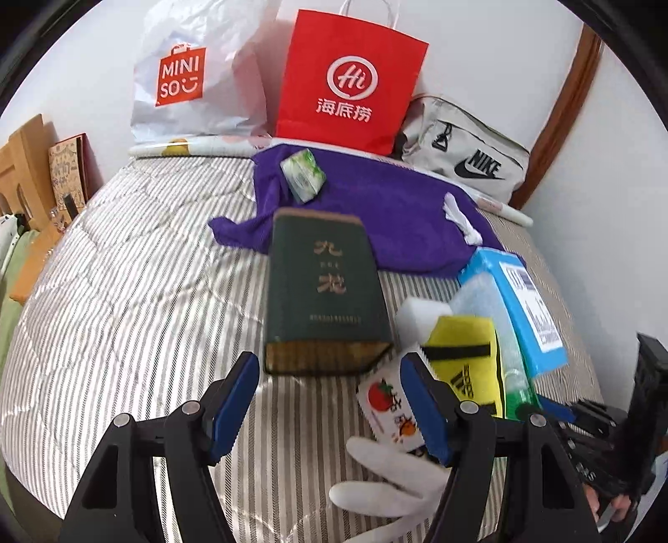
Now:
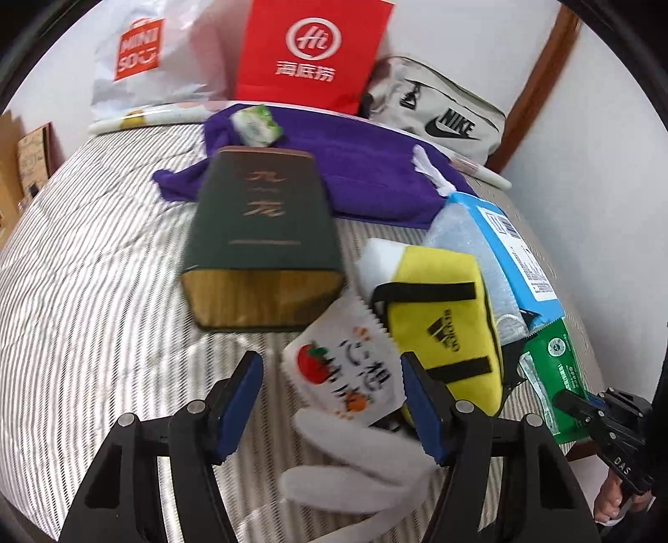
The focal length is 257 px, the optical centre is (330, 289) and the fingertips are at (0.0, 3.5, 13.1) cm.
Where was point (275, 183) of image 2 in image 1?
[337, 256]
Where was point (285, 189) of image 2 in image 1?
[345, 262]
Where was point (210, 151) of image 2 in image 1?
[261, 198]
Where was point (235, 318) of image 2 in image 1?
[296, 365]
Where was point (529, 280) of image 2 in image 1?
[538, 332]
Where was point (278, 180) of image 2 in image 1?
[339, 253]
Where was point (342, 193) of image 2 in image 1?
[383, 248]
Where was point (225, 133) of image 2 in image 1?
[276, 181]
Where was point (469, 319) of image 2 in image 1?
[483, 372]
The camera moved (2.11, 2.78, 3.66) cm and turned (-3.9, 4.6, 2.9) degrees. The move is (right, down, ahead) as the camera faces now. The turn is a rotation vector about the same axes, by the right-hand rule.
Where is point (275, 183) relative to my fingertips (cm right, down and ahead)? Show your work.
Same point in image 1: (337, 256)
Lens distortion: too large to triangulate
Estimated depth ≈ 14.1 cm
Right of the camera ≈ -3.2 cm
Down from the camera ≈ -6.3 cm
From the fingertips = (right, down, depth) - fingertips = (-3.2, -6.3, 14.1) - (0.0, 3.5, 13.1) = (-3.2, -9.8, 1.0) cm
Would closing now pinch that exact spot? no
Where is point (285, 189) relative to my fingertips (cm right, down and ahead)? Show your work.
Same point in image 1: (345, 262)
Lens distortion: too large to triangulate
Estimated depth ≈ 14.0 cm
Right of the camera ≈ -2.6 cm
Down from the camera ≈ -5.8 cm
From the fingertips = (right, down, depth) - fingertips = (-2.6, -5.8, 14.0) - (0.0, 3.5, 13.1) = (-2.6, -9.3, 0.9) cm
Would closing now pinch that exact spot? no
